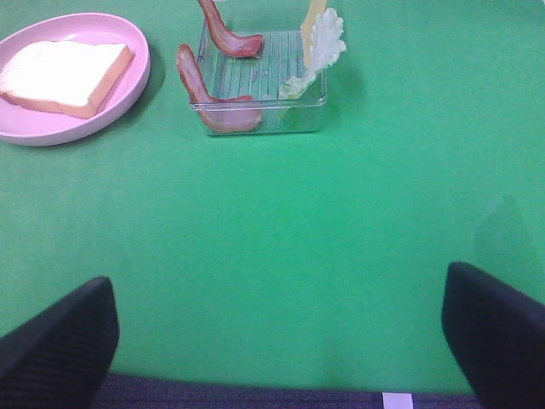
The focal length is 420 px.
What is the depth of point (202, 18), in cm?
56.2
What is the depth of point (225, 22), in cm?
55.1
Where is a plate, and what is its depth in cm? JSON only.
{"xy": [23, 127], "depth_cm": 46.1}
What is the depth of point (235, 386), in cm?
30.6
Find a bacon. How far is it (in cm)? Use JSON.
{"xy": [235, 46], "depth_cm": 51.0}
